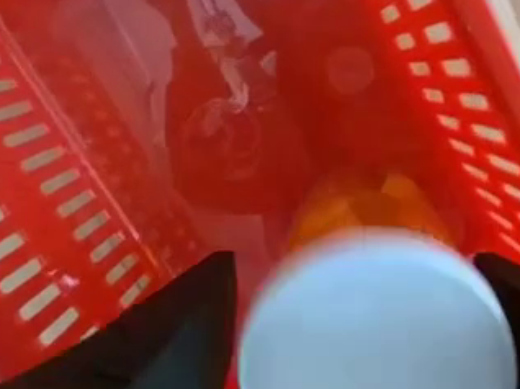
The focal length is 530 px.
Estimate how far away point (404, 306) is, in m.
0.082
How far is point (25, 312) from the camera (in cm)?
11.6
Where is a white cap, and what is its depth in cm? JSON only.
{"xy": [376, 362], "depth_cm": 8.5}
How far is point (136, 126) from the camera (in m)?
0.147
